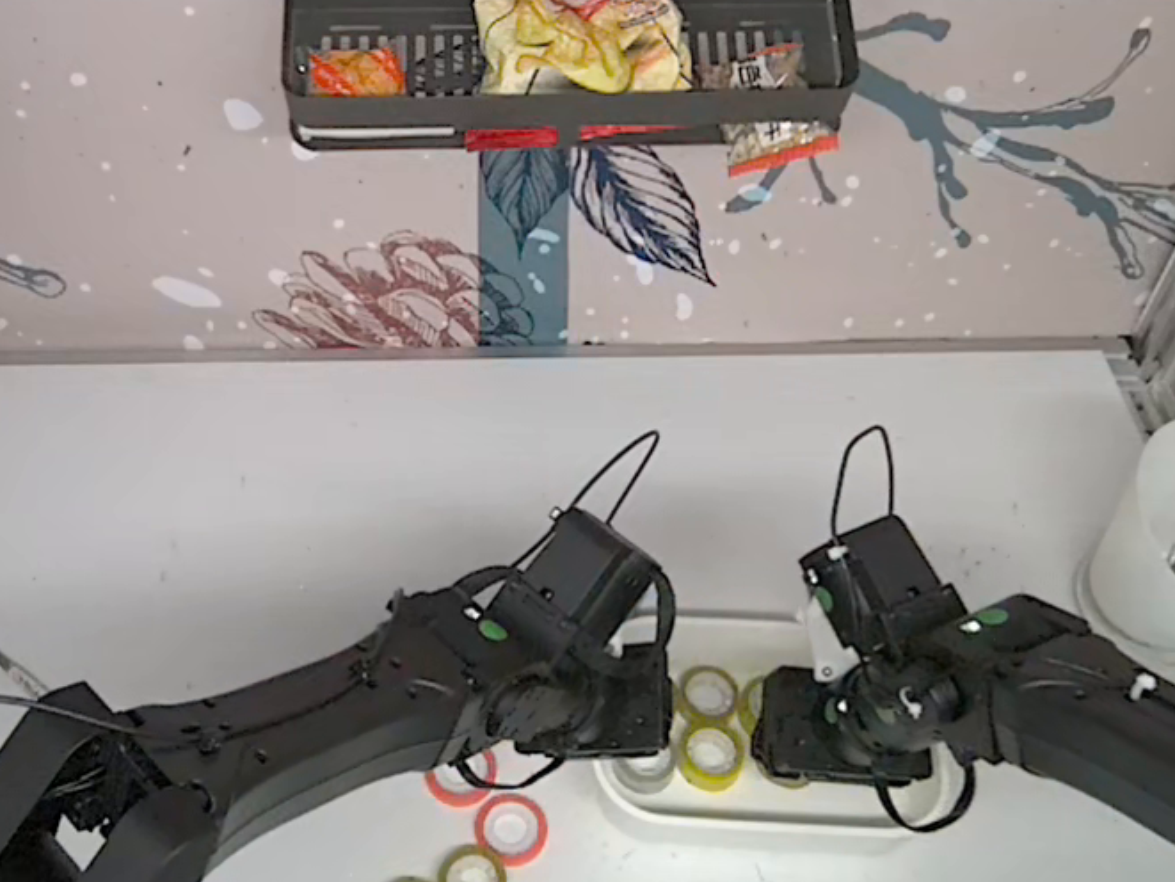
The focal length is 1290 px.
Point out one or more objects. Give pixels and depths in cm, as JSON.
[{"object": "small snack packet", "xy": [745, 148], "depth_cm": 91.2}]
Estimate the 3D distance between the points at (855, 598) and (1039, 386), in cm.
58.9
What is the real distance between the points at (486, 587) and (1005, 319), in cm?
76.1
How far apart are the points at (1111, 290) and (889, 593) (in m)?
0.687
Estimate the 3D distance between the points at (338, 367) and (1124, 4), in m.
0.745
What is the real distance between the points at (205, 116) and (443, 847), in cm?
62.4
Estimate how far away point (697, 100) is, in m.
0.923
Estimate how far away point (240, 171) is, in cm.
112.2
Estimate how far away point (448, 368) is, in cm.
126.9
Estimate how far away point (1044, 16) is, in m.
1.043
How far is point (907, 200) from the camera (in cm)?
118.3
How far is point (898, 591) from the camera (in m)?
0.717
